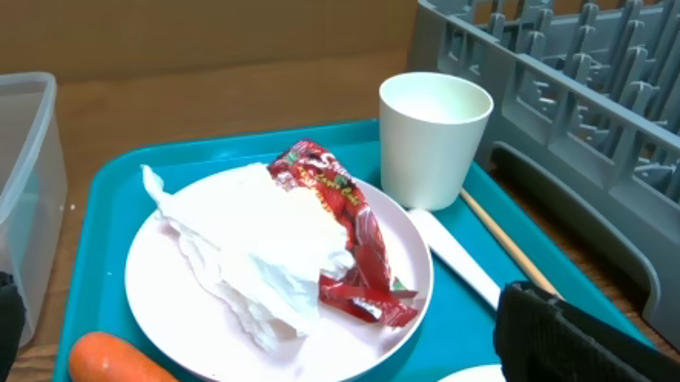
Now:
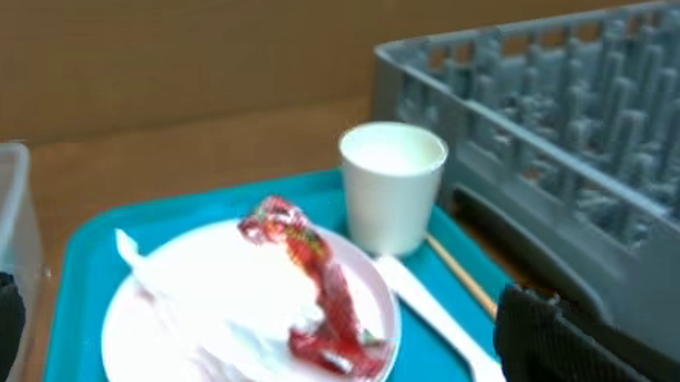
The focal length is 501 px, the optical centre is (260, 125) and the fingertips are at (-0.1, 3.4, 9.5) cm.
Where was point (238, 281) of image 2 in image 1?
[267, 222]
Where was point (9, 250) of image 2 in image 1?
[34, 181]
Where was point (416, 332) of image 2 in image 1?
[449, 286]
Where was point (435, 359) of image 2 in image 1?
[467, 313]
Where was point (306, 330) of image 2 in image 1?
[334, 275]
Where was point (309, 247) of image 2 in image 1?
[340, 194]
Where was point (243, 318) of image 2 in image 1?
[271, 257]
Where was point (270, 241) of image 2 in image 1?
[301, 185]
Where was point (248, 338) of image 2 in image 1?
[277, 277]
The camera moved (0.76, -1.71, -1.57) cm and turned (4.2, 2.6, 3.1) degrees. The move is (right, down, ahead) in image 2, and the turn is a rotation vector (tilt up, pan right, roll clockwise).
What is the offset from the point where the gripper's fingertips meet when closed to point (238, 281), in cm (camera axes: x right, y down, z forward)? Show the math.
Same point in image 1: (267, 222)
Lens distortion: small
Corrected for the turn = (267, 222) rotated by (-4.2, -2.6, -3.1) degrees = (251, 261)
Disparity in y = 261 - 281 = -20 px
Pixels from centre = 261 - 125 = 136 px
Depth = (focal length · move down - pixels from centre · move ahead) / disparity = (501 · (-1.71) - 136 · (-1.57)) / (-20) = (-856.71 - (-213.52)) / (-20) = -643.19 / (-20) = 32.2 cm
Right of the camera = (x - centre x) · depth / focal length = (238 - 260) · 32.2 / 501 = -1.4 cm
Down from the camera = (y - centre y) · depth / focal length = (281 - 125) · 32.2 / 501 = 10.0 cm
From the fingertips = (right, down, depth) - fingertips = (-1.4, 10.0, 32.2) - (-0.1, 3.4, 9.5) = (-1.3, 6.6, 22.7) cm
Between the fingers? no
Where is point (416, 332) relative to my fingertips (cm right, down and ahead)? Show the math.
Same point in image 1: (449, 286)
Lens distortion: small
Corrected for the turn = (449, 286) rotated by (-4.2, -2.6, -3.1) degrees = (437, 314)
Disparity in x = 437 - 416 = 21 px
Pixels from centre = 437 - 260 = 177 px
Depth = (focal length · move right - pixels from centre · move ahead) / disparity = (501 · 0.76 - 177 · (-1.57)) / 21 = (380.76 - (-277.89)) / 21 = 658.65 / 21 = 31.4 cm
Right of the camera ≈ 9.9 cm
Down from the camera ≈ 13.1 cm
From the fingertips = (right, down, depth) - fingertips = (9.9, 13.1, 31.4) - (-0.1, 3.4, 9.5) = (10.0, 9.7, 21.9) cm
Between the fingers? no
